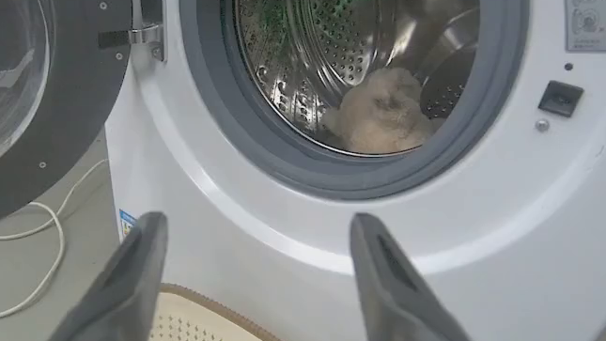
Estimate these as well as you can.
Q: Compute the depth difference, the spot at pixel column 16, row 317 minus the spot at pixel column 335, row 258. Answer in mm.
A: 157 millimeters
Q: I want to know how far the spot at pixel column 307, row 5 is from the camera. Answer in mm.
A: 839 millimeters
Q: For this image, is the spot at pixel column 521, row 188 less than 800 millimeters away from the camera? True or false?
A: true
Q: Can you tell how far the spot at pixel column 304, row 30 is from the camera? Answer in mm.
A: 850 millimeters
Q: I'd like the distance from the camera to the spot at pixel column 506, row 104. Answer in mm.
A: 376 millimeters
Q: Looking at this photo, what's the depth of the spot at pixel column 32, row 40? Answer in mm.
A: 374 millimeters
